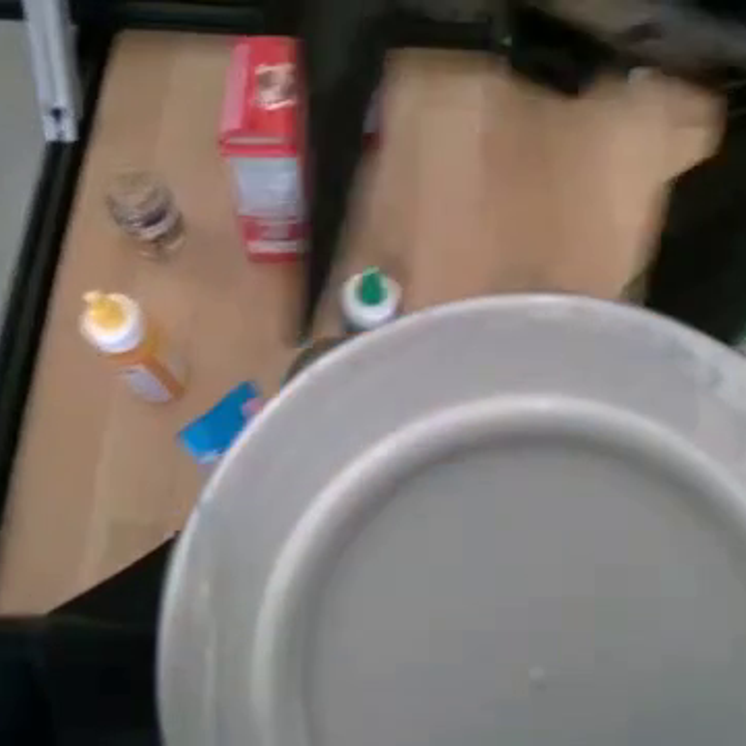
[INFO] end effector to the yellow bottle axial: 22.1 centimetres
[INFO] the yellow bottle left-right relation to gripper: Left
